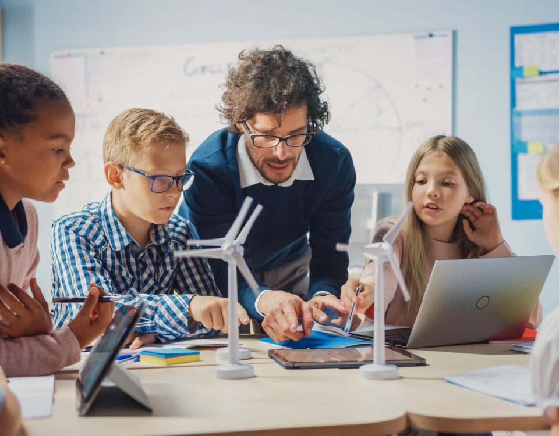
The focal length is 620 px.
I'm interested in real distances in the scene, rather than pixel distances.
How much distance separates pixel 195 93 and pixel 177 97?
0.12 metres

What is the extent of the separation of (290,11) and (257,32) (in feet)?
0.80

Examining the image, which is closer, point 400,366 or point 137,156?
point 400,366

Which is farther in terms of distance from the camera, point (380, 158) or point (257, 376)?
point (380, 158)

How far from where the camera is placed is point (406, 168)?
12.1ft

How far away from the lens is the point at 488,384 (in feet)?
3.64

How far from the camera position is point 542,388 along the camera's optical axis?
0.92m

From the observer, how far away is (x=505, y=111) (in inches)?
143

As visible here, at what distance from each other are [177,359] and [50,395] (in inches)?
13.3

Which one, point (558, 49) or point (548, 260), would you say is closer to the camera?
point (548, 260)

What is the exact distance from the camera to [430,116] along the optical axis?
3.69m

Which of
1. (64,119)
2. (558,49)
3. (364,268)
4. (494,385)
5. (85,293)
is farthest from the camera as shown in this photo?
(558,49)

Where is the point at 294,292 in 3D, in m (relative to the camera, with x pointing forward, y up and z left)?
(2.33, -0.28, -0.06)

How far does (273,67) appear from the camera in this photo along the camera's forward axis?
1963 millimetres

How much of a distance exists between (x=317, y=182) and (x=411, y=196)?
0.34 m

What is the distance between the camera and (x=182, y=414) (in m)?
0.96

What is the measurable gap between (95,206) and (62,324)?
37cm

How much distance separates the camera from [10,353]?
1.17 meters

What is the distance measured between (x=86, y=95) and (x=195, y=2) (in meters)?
0.92

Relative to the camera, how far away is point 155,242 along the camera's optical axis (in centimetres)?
181

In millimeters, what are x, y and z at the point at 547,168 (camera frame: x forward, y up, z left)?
(1051, 85, -456)

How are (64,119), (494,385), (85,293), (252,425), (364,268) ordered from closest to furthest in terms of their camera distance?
(252,425) < (494,385) < (64,119) < (85,293) < (364,268)

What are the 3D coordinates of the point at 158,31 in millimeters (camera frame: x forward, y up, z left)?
(3963, 1199, 780)
